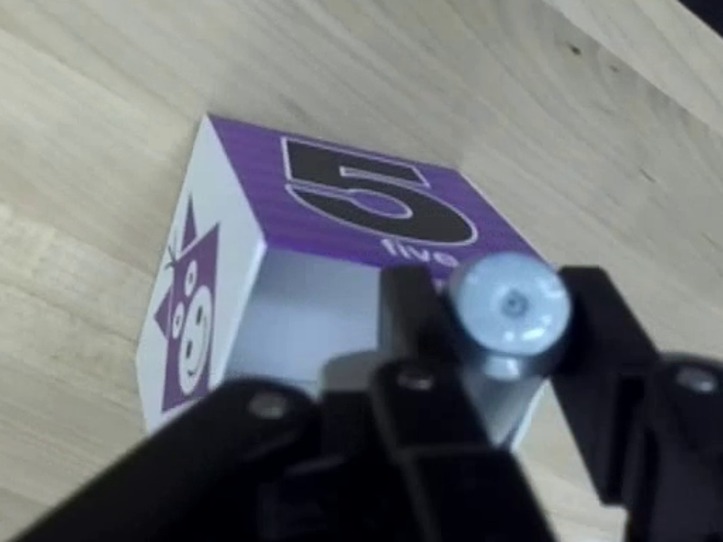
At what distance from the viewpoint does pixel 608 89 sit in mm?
310

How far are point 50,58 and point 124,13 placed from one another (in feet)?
0.073

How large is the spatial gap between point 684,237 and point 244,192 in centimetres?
17.6

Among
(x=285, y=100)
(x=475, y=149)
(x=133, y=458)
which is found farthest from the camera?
(x=475, y=149)

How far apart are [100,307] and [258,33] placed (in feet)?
0.299

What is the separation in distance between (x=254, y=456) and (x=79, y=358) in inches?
8.00

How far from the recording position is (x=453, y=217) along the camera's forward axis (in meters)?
0.258

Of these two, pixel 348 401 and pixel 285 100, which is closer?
pixel 348 401

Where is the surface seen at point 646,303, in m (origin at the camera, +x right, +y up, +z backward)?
(0.094, -0.011, -0.351)

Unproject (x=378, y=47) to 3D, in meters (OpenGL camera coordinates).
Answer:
(0.004, 0.062, -0.283)

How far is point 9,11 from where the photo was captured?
252 mm

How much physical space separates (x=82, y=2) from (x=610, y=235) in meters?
0.178

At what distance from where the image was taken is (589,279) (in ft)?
0.533

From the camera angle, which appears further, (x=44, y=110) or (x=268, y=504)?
(x=44, y=110)

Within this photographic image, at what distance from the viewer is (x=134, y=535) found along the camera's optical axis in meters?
0.097

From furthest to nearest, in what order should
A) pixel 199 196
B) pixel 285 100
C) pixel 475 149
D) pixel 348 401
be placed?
1. pixel 475 149
2. pixel 285 100
3. pixel 199 196
4. pixel 348 401

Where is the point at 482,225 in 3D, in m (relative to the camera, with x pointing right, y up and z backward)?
(0.030, 0.011, -0.261)

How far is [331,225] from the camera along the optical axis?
22.4 cm

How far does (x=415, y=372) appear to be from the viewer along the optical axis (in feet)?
0.424

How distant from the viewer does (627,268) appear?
34.2 centimetres

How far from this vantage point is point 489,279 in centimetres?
15.8

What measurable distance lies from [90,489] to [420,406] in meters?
0.040

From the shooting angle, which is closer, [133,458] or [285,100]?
[133,458]
